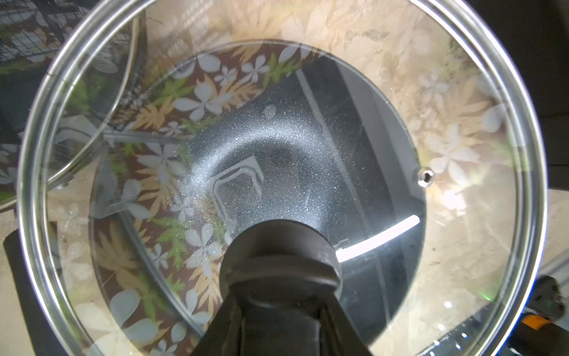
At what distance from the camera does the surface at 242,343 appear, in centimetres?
6.2cm.

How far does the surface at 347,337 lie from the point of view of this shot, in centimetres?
6.4cm.

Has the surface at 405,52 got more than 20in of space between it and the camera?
No.

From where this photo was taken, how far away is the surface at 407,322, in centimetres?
33.5cm.

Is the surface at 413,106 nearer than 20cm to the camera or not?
No.

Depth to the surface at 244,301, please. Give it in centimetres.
7.6cm.

